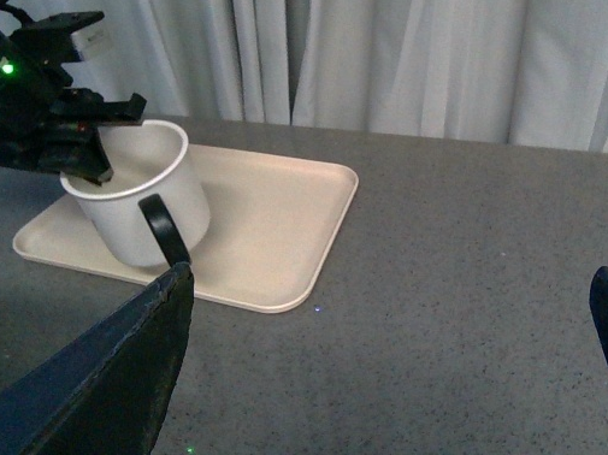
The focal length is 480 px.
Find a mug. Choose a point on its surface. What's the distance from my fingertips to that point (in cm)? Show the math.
Where the fingertips would meet: at (390, 279), depth ≈ 10.0 cm
Mug: at (113, 211), depth ≈ 36.0 cm
Forward = object depth - fingertip depth = 36.0 - 10.0 = 26.0 cm
Right of the fingertips ≈ -18.8 cm
Down from the fingertips ≈ 0.7 cm
Total distance = sqrt(forward^2 + right^2 + down^2) = sqrt(26.0^2 + (-18.8)^2 + 0.7^2) = 32.1 cm
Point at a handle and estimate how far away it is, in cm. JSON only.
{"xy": [161, 223], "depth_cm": 35.0}
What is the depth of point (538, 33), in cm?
53.9
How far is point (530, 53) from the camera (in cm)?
55.9
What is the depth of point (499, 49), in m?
0.588
